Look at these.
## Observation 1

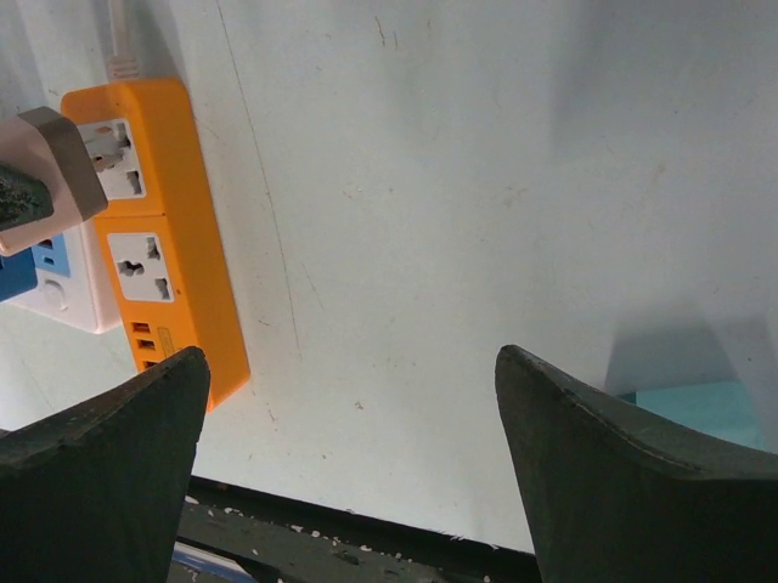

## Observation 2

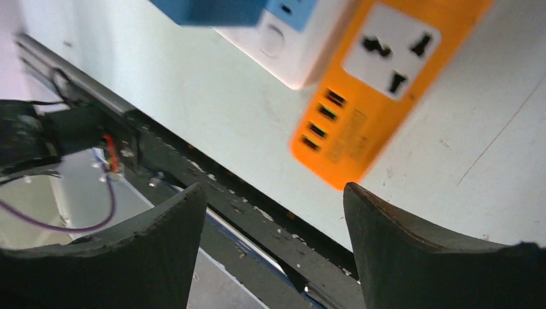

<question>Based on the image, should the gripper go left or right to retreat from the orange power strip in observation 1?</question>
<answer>Right.</answer>
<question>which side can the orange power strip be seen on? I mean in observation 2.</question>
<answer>Right.</answer>
